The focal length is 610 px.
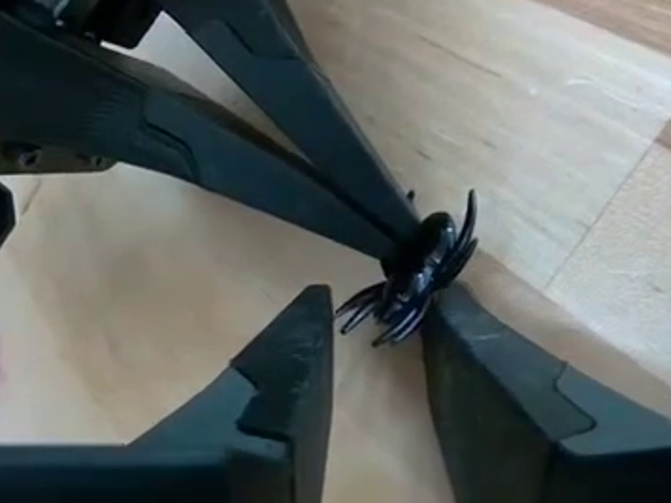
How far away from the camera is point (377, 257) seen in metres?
0.11

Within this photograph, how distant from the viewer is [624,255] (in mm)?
97

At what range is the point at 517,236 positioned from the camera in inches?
4.19

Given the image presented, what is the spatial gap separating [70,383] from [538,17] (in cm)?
14.4

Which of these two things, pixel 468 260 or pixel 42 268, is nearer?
pixel 468 260

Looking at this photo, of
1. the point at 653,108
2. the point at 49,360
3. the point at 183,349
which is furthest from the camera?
the point at 49,360

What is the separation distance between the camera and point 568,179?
103mm

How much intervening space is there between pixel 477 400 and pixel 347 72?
0.258 feet

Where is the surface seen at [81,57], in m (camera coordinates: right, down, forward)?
(-0.041, -0.032, 0.097)

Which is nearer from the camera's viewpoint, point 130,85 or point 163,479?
point 163,479

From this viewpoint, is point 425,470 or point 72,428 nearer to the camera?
point 425,470

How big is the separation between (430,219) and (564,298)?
0.03 metres

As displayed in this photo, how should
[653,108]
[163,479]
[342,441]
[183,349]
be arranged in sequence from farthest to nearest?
[183,349] > [342,441] > [653,108] > [163,479]

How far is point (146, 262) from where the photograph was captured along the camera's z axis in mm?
156

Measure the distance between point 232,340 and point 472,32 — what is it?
0.08 meters

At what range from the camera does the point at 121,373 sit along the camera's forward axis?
0.506 ft

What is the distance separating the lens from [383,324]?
0.11 meters

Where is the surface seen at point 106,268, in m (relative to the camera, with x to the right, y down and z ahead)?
(-0.061, 0.004, 0.164)

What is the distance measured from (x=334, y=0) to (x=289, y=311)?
79 mm

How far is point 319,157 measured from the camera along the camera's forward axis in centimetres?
10.4

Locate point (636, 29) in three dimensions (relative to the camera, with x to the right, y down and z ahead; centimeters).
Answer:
(5.0, -3.7, 10.1)

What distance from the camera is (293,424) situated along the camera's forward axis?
6.2 centimetres

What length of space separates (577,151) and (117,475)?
91mm
